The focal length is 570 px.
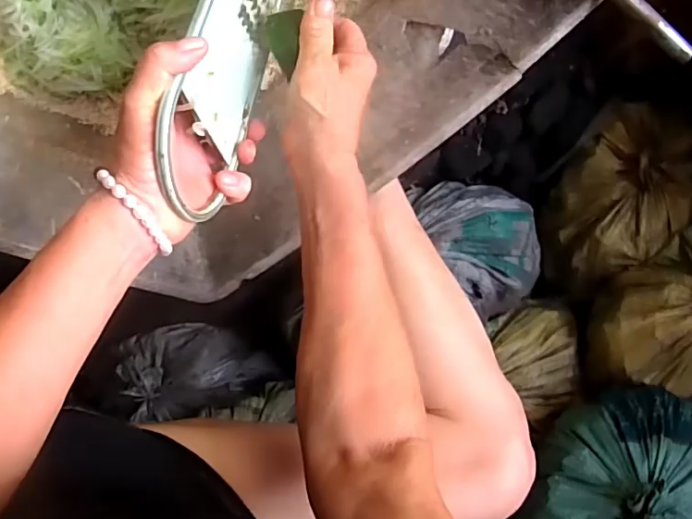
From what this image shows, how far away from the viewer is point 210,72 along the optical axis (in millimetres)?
314

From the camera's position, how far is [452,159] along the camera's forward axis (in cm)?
83.2

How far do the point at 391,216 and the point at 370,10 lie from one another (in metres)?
0.194

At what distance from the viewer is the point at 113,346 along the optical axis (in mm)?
936

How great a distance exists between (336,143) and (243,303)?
69.0cm

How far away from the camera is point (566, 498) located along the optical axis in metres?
0.658

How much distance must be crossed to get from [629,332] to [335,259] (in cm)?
61.2

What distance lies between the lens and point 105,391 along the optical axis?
924 millimetres

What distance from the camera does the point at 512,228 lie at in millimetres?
818

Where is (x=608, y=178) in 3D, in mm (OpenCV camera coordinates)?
(441, -109, 865)

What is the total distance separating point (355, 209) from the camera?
35.8cm

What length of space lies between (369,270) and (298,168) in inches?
3.18

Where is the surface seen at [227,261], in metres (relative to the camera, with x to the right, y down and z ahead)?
(-0.115, 0.002, 0.547)

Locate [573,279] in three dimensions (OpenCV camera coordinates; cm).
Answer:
(40.0, 4.9, 93.4)

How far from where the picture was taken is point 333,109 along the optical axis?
0.352 metres

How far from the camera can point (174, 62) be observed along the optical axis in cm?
27.1

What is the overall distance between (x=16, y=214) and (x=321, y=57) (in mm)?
256
